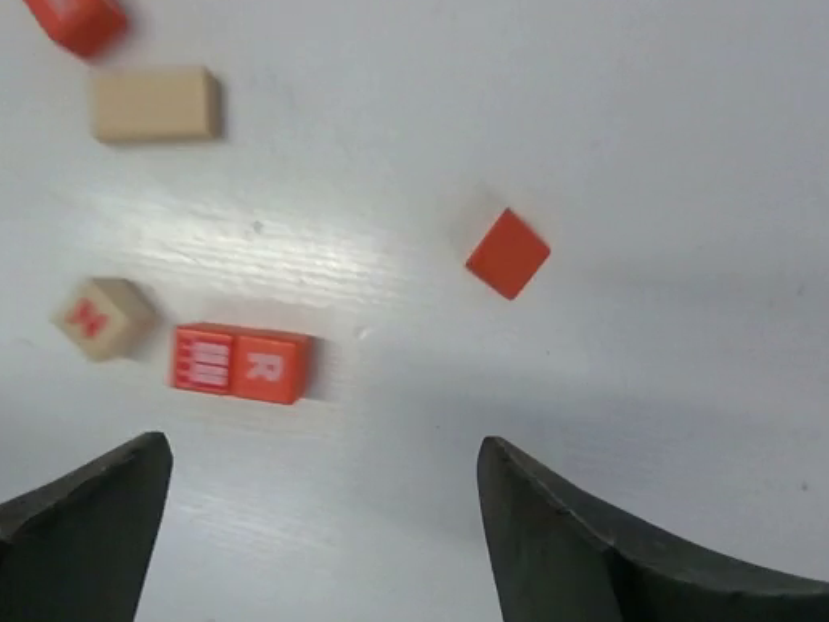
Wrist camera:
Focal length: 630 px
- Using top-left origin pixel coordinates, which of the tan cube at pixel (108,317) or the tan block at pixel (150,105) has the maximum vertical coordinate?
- The tan cube
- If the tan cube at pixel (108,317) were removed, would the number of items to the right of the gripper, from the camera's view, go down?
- No
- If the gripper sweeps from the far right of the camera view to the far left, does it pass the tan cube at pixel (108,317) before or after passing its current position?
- After
